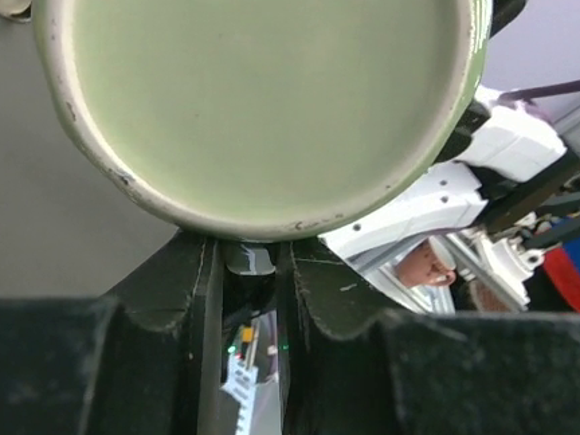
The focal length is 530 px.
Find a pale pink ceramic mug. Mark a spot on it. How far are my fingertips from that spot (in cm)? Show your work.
Where the fingertips would meet: at (250, 209), depth ≈ 14.9 cm
Pale pink ceramic mug: at (430, 265), depth ≈ 91.0 cm
Ahead = object depth - fingertip depth = 91.0 - 14.9 = 76.1 cm
Right of the fingertips ≈ 31.8 cm
Down from the fingertips ≈ 19.6 cm
Straight-line distance = √(ahead² + right² + down²) = √(76.1² + 31.8² + 19.6²) = 84.8 cm
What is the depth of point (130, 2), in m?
0.086
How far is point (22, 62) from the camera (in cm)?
59.3
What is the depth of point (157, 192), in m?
0.096
